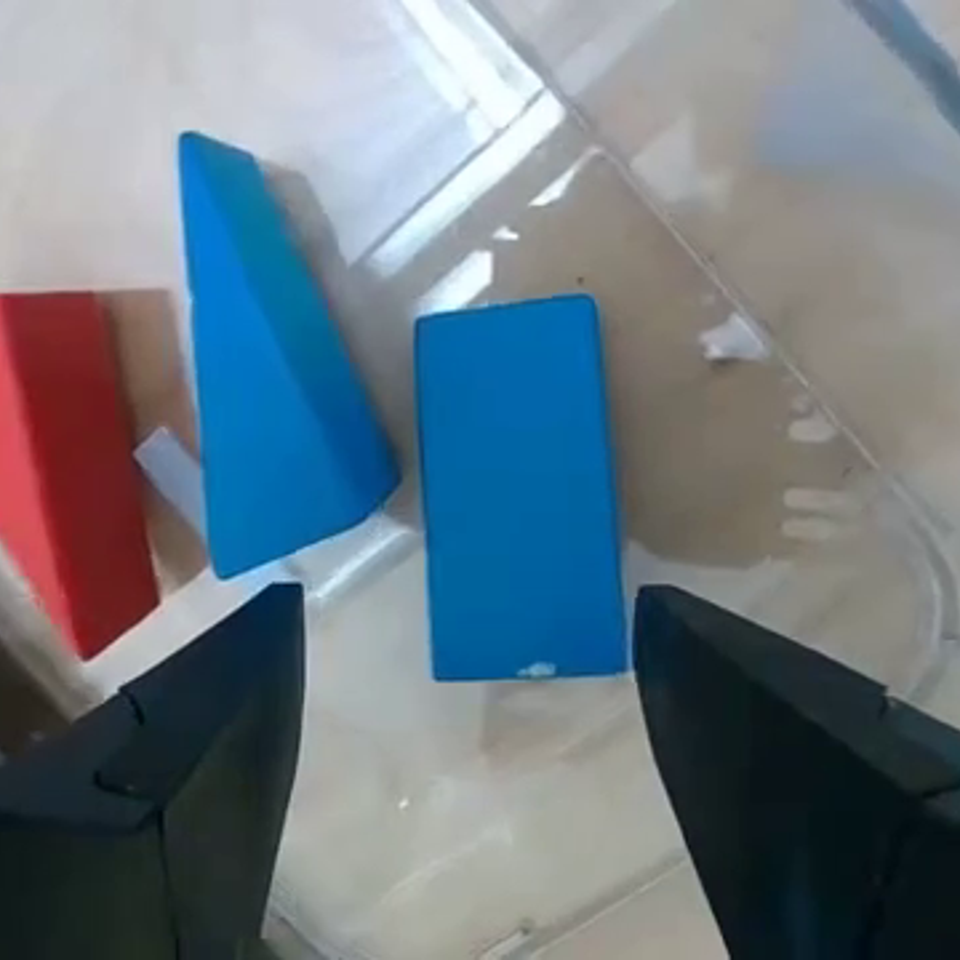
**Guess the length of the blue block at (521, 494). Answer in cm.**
around 5.7 centimeters

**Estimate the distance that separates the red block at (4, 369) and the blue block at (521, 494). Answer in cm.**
Around 8.1 centimeters, point to point.

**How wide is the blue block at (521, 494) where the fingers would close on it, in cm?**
2.9 centimeters, roughly.

